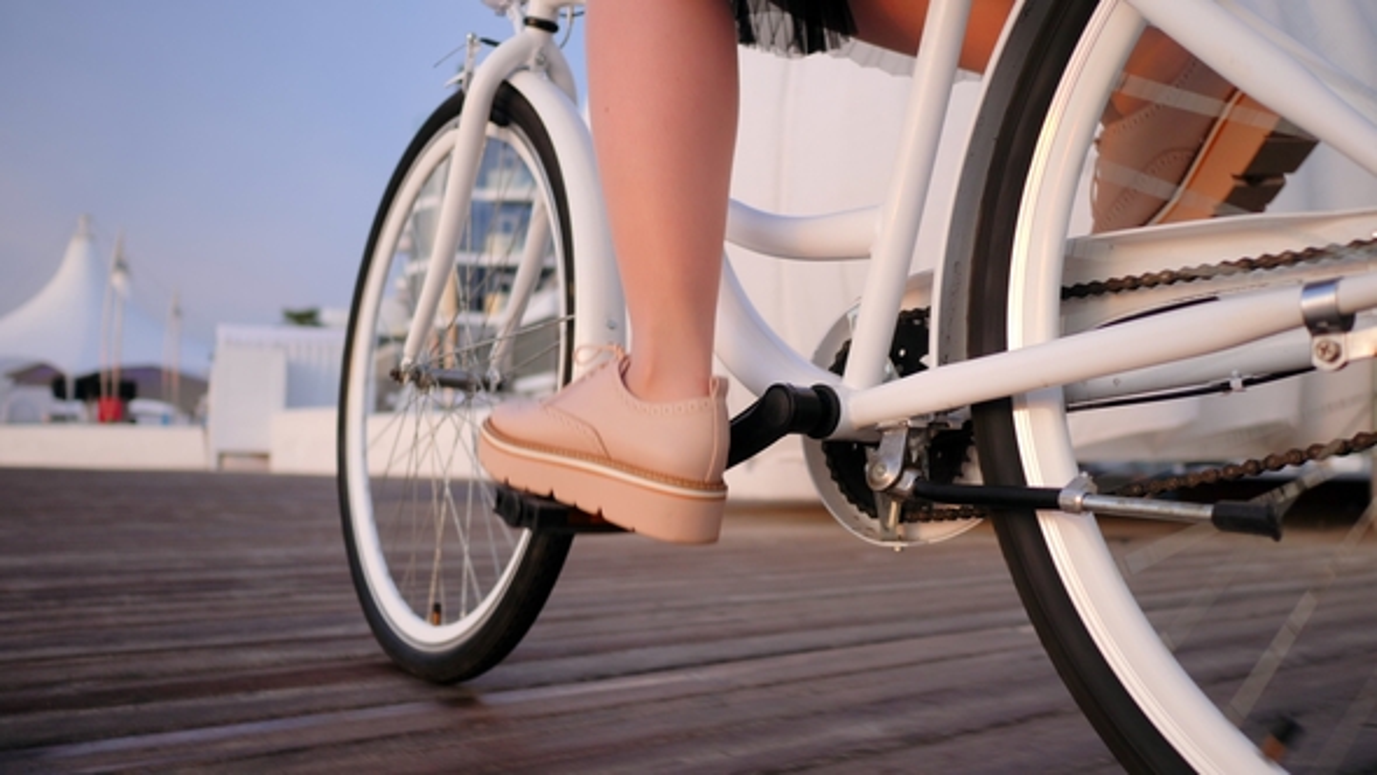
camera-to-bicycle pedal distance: 1.62 m
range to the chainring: 1.51 m
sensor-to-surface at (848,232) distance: 1.61 m
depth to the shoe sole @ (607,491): 1.53 m
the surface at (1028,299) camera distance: 1.35 m
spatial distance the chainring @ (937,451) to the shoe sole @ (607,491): 0.29 m
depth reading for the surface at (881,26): 1.60 m
